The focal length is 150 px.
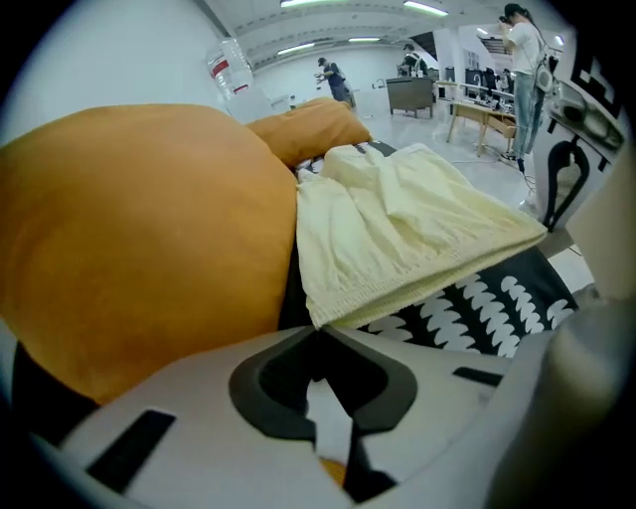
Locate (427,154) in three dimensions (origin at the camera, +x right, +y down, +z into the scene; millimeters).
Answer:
(280, -250, 285)

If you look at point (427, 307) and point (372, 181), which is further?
point (372, 181)

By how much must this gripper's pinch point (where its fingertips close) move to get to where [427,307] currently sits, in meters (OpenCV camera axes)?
(0.128, 0.012, 0.043)

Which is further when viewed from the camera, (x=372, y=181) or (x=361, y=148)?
(x=361, y=148)

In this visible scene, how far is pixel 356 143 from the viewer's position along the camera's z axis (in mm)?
515

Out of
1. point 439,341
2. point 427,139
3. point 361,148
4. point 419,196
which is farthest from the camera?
point 427,139

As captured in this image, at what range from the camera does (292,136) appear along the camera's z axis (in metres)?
0.442

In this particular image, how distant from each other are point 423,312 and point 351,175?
27.8cm

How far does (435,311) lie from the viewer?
0.151m

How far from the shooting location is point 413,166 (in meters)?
0.282

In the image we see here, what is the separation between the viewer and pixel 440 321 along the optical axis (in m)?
0.143

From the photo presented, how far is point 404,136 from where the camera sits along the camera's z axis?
1.506m

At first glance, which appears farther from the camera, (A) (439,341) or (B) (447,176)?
(B) (447,176)

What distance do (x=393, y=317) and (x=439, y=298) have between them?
6.6 cm

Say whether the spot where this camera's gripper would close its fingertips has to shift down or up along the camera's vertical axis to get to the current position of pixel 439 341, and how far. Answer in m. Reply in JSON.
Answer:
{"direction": "down", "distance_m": 0.048}

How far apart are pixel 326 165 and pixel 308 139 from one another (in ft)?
0.710

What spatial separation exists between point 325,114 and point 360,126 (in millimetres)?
146

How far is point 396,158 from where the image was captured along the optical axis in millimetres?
321

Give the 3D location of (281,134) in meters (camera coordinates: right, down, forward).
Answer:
(-0.120, -0.419, 0.440)

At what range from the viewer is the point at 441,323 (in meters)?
0.141

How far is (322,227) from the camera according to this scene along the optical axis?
218 mm

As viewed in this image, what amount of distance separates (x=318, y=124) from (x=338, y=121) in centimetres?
8.2

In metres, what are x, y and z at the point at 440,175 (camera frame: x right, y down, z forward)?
(0.272, -0.172, 0.251)

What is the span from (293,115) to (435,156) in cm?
51.3

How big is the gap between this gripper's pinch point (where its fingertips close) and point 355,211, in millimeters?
184

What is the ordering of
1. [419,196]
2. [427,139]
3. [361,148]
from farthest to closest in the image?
1. [427,139]
2. [361,148]
3. [419,196]
